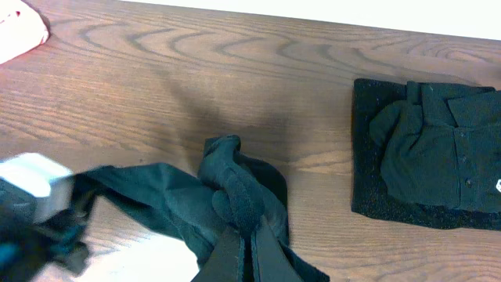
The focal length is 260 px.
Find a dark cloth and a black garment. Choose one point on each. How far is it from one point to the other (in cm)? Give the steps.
Dark cloth: at (374, 204), depth ≈ 43.6 cm
Black garment: at (437, 128), depth ≈ 41.5 cm
Offset across the image ≈ 15.9 cm
Depth offset = 43.6 - 41.5 = 2.1 cm
Straight-line distance = √(offset across the image² + depth offset²) = √(15.9² + 2.1²) = 16.0 cm
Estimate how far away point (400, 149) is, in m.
0.411
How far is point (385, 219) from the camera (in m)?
0.435
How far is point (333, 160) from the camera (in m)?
0.496
